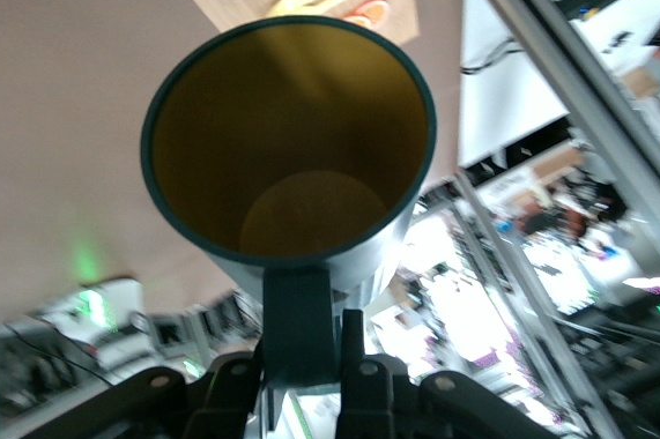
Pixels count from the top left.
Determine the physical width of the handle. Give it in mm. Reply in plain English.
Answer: That'd be about 18 mm.
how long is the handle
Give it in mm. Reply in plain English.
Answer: Roughly 28 mm at its longest.
